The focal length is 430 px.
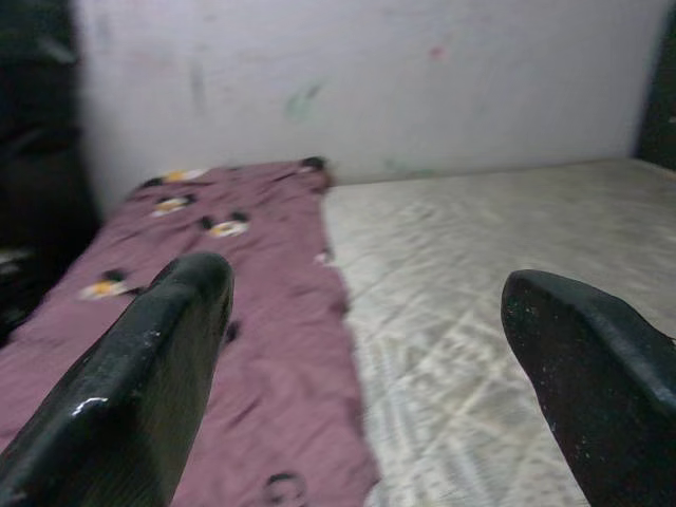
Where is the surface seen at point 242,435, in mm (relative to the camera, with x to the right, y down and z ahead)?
(-120, 218, 520)

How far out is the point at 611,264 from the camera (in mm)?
863

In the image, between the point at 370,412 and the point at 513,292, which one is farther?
the point at 370,412

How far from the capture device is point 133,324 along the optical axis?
67mm

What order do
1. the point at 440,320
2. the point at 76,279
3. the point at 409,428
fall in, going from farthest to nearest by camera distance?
1. the point at 76,279
2. the point at 440,320
3. the point at 409,428

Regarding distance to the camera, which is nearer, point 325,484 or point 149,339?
point 149,339

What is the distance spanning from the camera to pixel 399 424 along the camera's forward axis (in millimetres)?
551

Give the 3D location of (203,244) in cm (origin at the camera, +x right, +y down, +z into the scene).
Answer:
(-32.0, -2.5, 99.5)

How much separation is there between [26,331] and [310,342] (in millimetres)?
531

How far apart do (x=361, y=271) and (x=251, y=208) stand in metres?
0.416

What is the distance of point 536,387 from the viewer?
90 millimetres

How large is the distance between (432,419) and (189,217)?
0.816m

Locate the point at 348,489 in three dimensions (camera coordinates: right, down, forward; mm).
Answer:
(7, 241, 443)

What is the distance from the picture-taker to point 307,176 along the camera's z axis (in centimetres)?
129.5

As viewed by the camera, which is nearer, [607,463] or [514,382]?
[607,463]

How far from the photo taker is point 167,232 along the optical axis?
1044 mm

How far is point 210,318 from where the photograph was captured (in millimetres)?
88

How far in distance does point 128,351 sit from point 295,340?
62.6 cm

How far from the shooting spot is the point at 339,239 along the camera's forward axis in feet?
3.400

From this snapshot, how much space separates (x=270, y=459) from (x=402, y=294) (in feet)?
1.355

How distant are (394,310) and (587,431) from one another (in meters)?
0.705

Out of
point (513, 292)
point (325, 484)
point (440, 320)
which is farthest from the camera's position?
point (440, 320)

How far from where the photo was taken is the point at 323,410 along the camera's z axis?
535 mm
